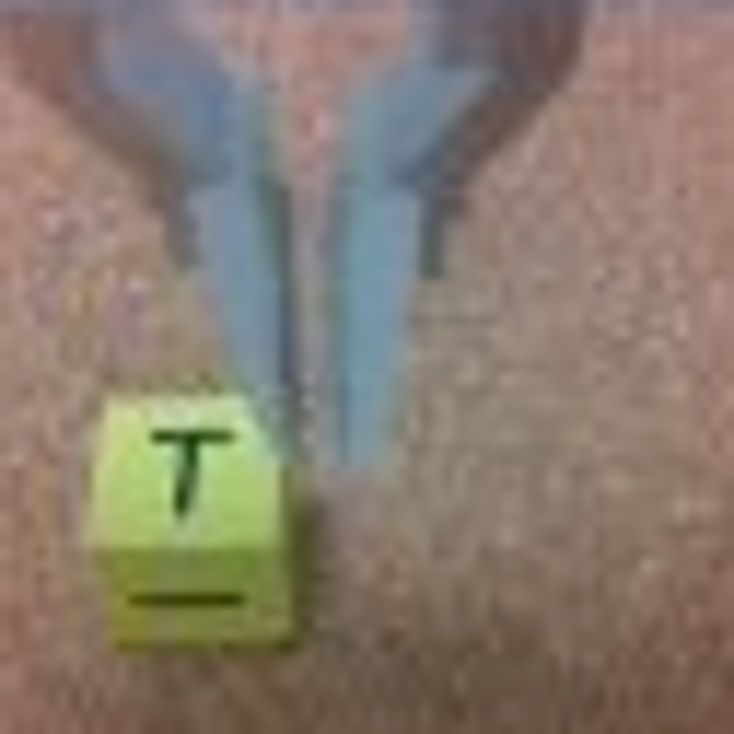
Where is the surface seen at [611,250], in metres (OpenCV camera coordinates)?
(0.062, -0.030, 0.313)

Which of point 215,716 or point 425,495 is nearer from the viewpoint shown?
point 215,716

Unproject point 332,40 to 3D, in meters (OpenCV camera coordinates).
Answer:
(-0.011, -0.099, 0.373)

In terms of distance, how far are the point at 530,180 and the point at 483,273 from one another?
39 mm

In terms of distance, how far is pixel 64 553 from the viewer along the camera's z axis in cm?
25.2

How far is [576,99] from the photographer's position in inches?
13.98

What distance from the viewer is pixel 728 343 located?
290 mm

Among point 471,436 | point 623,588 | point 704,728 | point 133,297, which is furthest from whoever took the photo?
point 133,297

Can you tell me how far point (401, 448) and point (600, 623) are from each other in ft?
0.19

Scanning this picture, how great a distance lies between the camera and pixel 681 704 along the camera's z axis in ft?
0.75

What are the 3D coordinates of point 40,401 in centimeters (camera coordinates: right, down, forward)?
(-7.4, 0.8, 27.9)

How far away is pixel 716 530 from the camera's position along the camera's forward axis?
0.835ft

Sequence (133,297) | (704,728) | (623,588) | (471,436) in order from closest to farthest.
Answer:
(704,728) → (623,588) → (471,436) → (133,297)

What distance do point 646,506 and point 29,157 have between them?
192 mm

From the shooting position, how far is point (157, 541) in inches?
8.34

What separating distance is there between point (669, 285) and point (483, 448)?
71 mm

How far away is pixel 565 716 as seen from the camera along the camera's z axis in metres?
0.23

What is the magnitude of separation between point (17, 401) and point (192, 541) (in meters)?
0.09

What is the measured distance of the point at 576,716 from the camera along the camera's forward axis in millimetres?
227

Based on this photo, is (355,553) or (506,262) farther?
(506,262)

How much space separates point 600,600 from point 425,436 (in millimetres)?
54

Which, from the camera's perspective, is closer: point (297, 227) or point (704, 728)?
point (704, 728)

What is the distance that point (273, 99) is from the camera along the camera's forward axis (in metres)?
0.36
